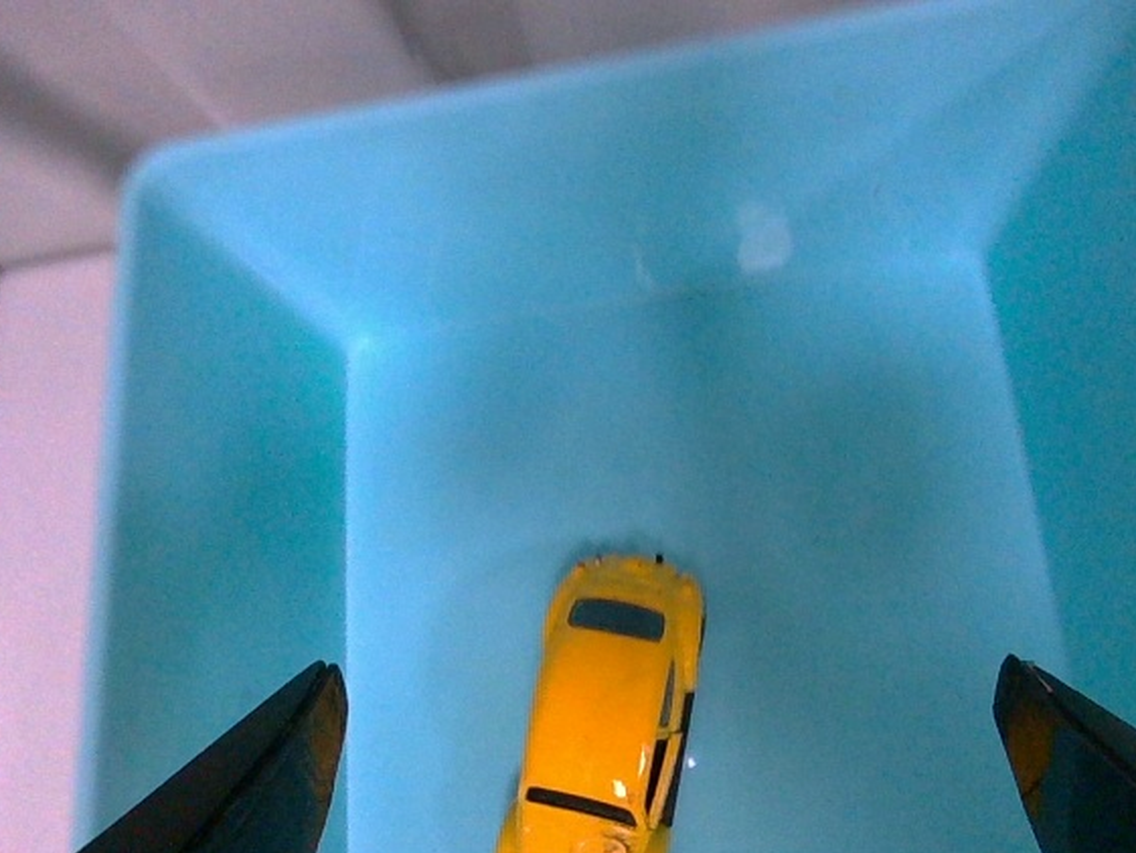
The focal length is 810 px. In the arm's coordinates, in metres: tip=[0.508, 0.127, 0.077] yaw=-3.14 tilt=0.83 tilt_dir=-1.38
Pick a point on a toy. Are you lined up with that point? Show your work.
Toy: pixel (604, 768)
Where the gripper would land if lowered straight down: (700, 706)
Error right in the image ≈ -0.022 m
Error up in the image ≈ -0.016 m
Image right, in the arm's axes = (cos(yaw), sin(yaw)) = (cos(-3.14), sin(-3.14)) = (-1.000, -0.002)
Image up, in the arm's axes = (-sin(yaw), cos(yaw)) = (0.002, -1.000)
Move = error right × image right + error up × image up = -0.022 × (-1.000, -0.002) + (-0.016) × (0.002, -1.000) = (0.022, 0.016) m
Goal = tip + move = (0.508, 0.127) + (0.022, 0.016) = (0.530, 0.143) m
Distance to move = √(0.022² + 0.016²) = 0.027 m
Lined up (within 0.02 m)? 0.027 ≥ 0.02, so no
